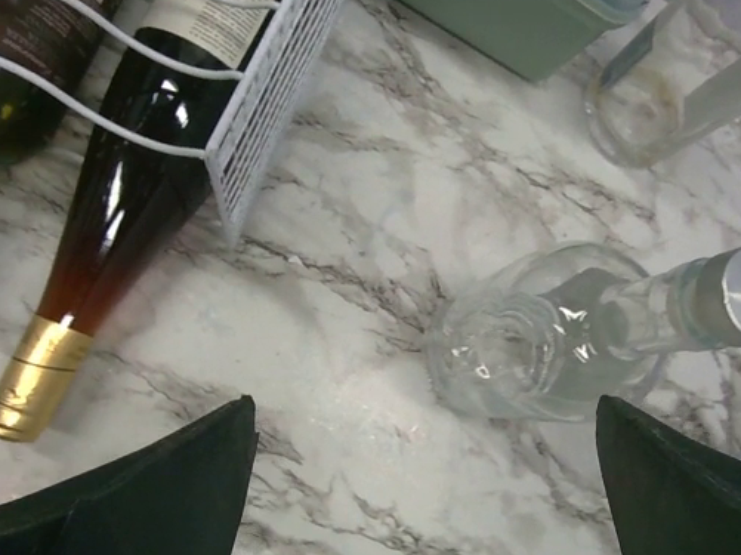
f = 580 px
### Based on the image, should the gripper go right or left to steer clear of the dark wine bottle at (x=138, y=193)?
right

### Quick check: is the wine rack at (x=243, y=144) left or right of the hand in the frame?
left

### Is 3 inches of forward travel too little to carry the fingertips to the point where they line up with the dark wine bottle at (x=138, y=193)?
Yep

